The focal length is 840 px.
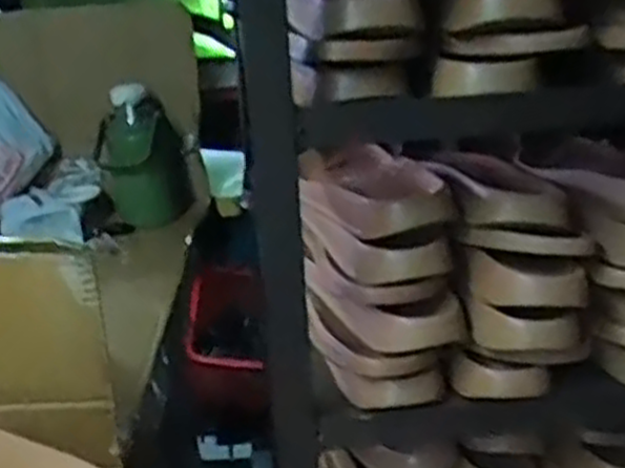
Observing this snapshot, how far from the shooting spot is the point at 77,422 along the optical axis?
0.67 metres

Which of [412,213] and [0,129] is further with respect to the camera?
[0,129]

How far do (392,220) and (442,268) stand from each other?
5.6 centimetres

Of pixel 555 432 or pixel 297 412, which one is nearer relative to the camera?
pixel 297 412

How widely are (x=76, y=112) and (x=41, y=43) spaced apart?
4.83 inches

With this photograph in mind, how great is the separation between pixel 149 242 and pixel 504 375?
2.215 feet

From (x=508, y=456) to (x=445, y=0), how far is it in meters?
0.39

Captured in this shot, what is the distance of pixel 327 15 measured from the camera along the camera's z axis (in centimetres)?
56.9

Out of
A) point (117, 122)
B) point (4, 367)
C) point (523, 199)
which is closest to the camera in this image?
point (523, 199)

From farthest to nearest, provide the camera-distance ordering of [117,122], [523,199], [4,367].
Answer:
[117,122], [4,367], [523,199]

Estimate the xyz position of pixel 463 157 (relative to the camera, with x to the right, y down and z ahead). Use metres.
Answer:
(0.152, -0.076, 0.844)

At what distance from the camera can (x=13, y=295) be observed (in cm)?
64.3

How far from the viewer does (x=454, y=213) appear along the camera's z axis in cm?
63.0

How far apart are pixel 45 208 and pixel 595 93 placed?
89.0 centimetres

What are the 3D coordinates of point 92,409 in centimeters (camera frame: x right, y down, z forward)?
(-17.7, 14.2, 67.1)

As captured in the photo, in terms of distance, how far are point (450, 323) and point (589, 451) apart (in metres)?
0.21

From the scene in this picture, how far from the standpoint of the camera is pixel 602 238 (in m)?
0.65

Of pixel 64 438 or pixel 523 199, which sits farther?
pixel 64 438

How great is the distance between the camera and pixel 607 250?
64.1cm

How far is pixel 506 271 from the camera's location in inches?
24.01

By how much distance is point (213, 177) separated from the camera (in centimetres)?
137.2

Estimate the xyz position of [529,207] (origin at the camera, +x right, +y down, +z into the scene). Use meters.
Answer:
(0.155, -0.019, 0.602)

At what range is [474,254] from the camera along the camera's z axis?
2.108ft
